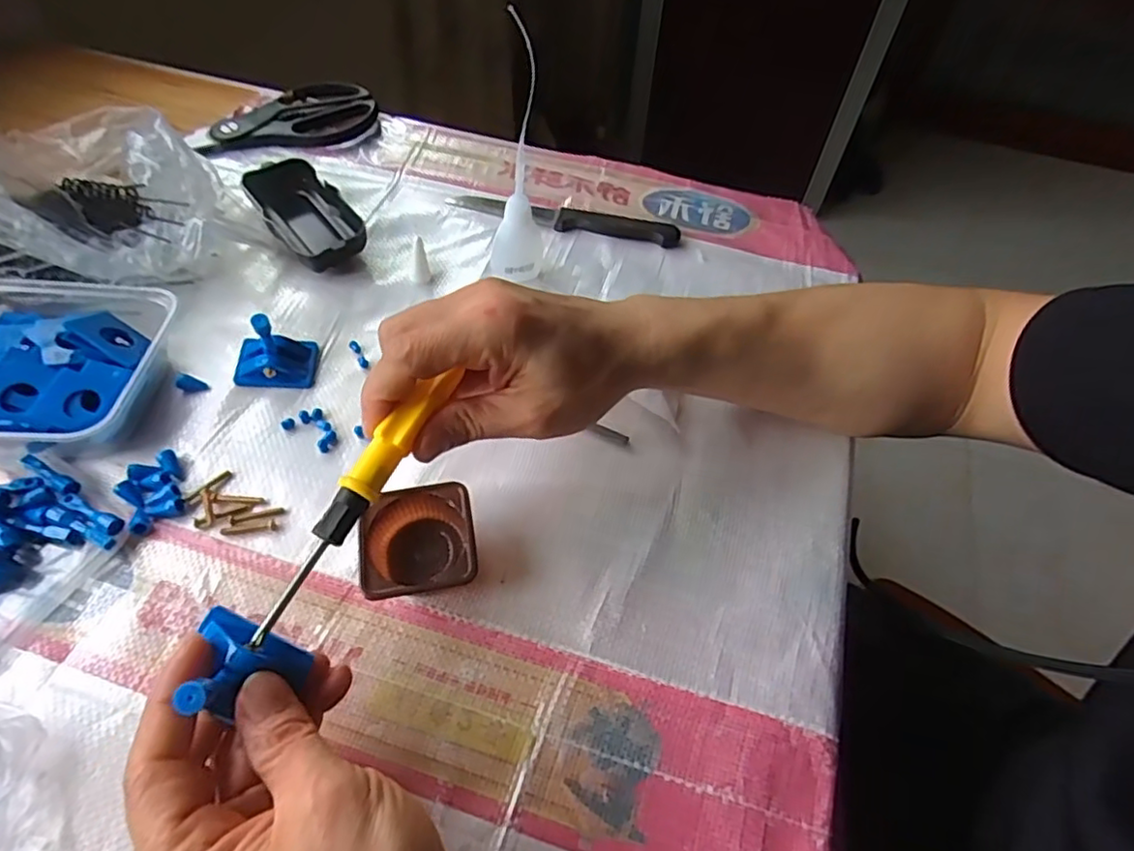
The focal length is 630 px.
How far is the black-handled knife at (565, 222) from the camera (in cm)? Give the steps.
Edges: (449, 202), (680, 237)
True size across the view ≈ 17.8 cm
Size in pixels = sqrt((680 - 449)^2 + (237 - 202)^2) = 234 px
Depth = focal length * true size / size in pixels = 630 * 17.8 / 234 = 47.9 cm
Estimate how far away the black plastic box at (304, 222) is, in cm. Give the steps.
Edges: (264, 165), (345, 263)
True size across the view ≈ 9.1 cm
Size in pixels = sqrt((345 - 264)^2 + (263 - 165)^2) = 127 px
Depth = focal length * true size / size in pixels = 630 * 9.1 / 127 = 45.1 cm
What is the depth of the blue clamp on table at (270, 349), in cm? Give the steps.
Edges: (238, 356), (320, 356)
True size across the view ≈ 4.9 cm
Size in pixels = 320 - 238 = 82 px
Depth = focal length * true size / size in pixels = 630 * 4.9 / 82 = 37.6 cm
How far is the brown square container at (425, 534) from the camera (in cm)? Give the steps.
Edges: (358, 542), (476, 542)
True size across the view ≈ 5.8 cm
Size in pixels = 476 - 358 = 118 px
Depth = focal length * true size / size in pixels = 630 * 5.8 / 118 = 31.0 cm
